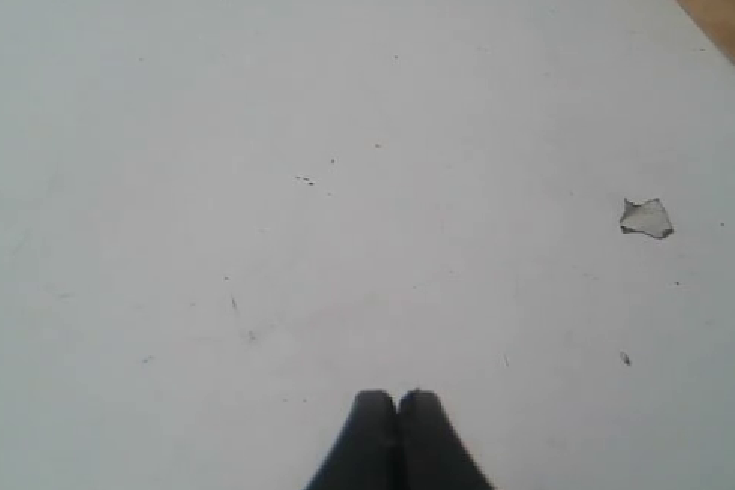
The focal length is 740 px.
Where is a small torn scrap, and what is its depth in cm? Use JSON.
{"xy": [647, 218], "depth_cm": 29.8}
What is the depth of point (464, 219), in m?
0.297
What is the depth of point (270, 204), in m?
0.304
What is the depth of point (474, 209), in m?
0.301
